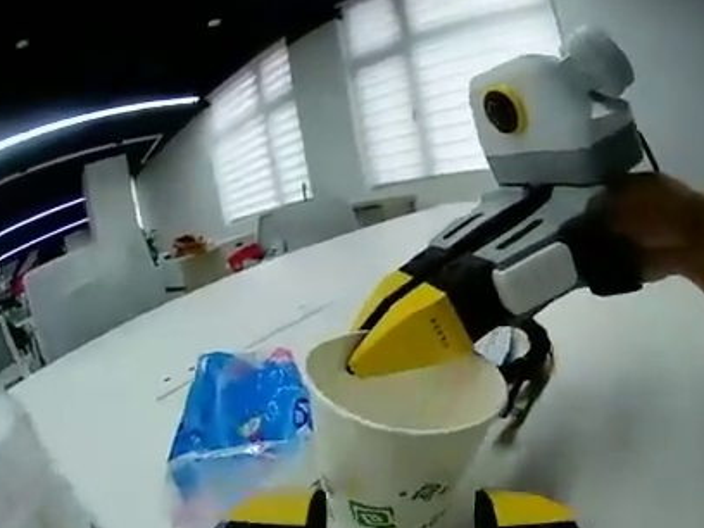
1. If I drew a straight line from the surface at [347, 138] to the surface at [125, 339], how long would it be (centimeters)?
I'd say 258.4 centimeters.
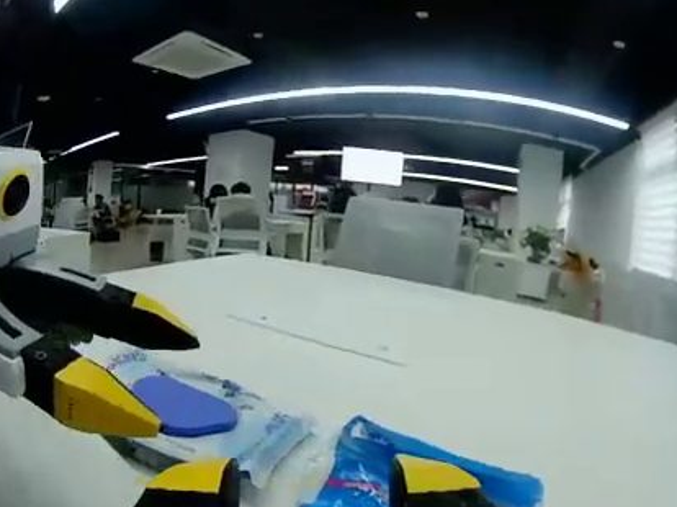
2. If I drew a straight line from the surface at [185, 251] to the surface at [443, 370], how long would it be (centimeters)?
I'd say 371.5 centimeters.
